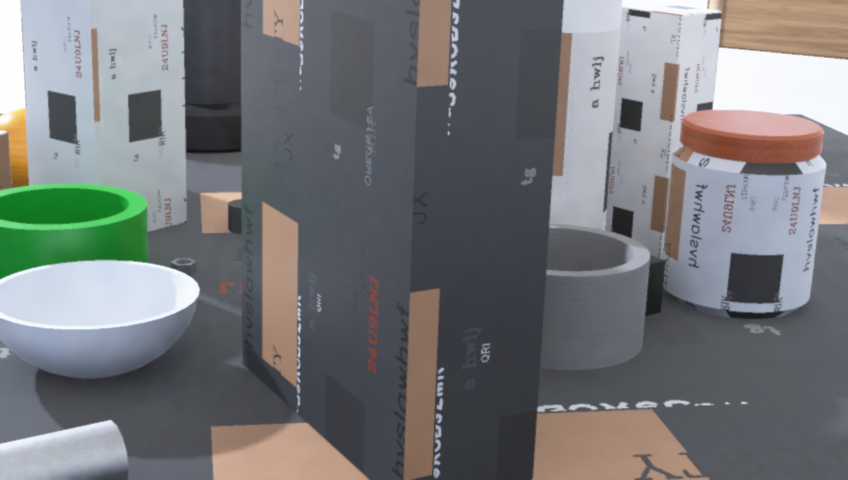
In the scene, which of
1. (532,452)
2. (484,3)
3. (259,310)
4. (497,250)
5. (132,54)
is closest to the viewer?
(484,3)

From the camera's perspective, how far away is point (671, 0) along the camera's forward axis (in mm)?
3122

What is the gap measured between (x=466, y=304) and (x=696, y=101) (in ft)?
1.187

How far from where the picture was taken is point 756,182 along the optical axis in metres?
0.696

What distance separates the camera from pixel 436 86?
0.458 metres

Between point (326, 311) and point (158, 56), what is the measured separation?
335 millimetres

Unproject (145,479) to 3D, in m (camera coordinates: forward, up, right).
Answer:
(0.518, -0.094, -0.109)

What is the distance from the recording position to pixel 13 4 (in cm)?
395.9

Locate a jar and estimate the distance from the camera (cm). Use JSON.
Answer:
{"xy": [743, 213], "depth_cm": 70.2}

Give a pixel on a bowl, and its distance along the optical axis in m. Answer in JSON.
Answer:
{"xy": [95, 305], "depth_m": 0.664}

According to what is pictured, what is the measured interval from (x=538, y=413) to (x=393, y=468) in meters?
0.109

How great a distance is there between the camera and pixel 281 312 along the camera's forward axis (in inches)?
22.98

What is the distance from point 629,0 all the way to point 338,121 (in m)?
0.378

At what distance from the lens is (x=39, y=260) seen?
0.677m

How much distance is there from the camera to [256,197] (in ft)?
1.951

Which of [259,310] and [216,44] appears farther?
[216,44]

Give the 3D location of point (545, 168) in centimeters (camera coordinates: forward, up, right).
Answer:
(49.1, 2.7, 4.5)

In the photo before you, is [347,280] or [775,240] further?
[775,240]

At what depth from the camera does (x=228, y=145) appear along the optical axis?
105.7 centimetres
